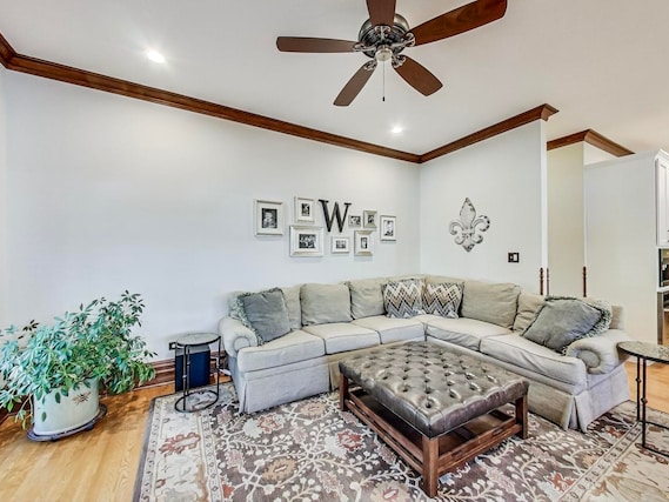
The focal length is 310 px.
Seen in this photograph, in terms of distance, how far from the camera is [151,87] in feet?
9.51

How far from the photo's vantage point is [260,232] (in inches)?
137

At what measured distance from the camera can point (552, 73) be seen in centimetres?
262

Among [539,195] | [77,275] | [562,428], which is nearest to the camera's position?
[562,428]

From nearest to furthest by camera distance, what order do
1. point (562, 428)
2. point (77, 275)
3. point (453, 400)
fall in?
point (453, 400) → point (562, 428) → point (77, 275)

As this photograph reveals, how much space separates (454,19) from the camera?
167cm

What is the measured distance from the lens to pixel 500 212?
371 cm

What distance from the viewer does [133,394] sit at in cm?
281

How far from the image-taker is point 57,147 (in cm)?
263

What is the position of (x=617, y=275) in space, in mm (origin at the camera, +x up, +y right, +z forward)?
(-306, 3522, 3820)

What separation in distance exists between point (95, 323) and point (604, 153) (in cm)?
623

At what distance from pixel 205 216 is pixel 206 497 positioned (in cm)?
238

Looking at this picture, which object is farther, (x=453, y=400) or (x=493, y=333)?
(x=493, y=333)

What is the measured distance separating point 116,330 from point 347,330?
193cm

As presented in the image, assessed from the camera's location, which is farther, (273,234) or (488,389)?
(273,234)

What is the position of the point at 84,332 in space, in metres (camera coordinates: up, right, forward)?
(-0.58, -1.80, 2.26)

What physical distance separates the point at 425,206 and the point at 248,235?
2.74 meters

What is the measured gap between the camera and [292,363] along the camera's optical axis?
2.68 metres

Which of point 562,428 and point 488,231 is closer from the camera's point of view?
point 562,428

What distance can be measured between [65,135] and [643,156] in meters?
5.97

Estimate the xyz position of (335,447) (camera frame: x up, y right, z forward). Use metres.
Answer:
(-1.29, 0.01, 2.04)

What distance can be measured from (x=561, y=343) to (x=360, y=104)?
2808 millimetres

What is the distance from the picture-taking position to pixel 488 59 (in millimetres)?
2435
